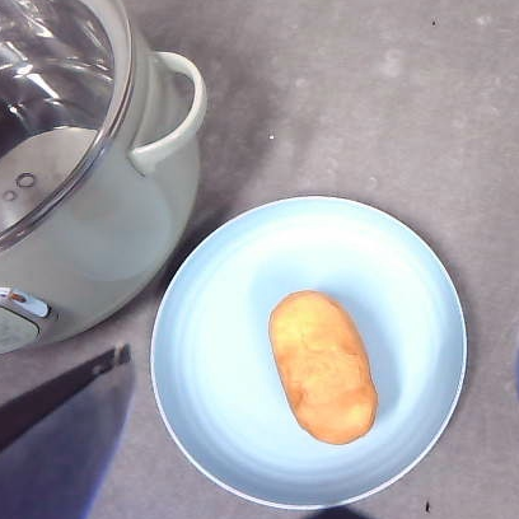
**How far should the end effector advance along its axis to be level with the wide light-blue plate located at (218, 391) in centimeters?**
about 19.8 centimetres

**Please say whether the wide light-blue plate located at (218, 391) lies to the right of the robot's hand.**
no

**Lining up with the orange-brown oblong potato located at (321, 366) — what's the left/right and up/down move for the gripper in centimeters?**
left 0.3 centimetres, then down 10.5 centimetres

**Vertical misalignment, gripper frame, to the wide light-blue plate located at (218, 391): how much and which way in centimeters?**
down 14.8 centimetres

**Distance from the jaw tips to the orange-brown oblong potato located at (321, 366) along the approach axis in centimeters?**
about 16.0 centimetres

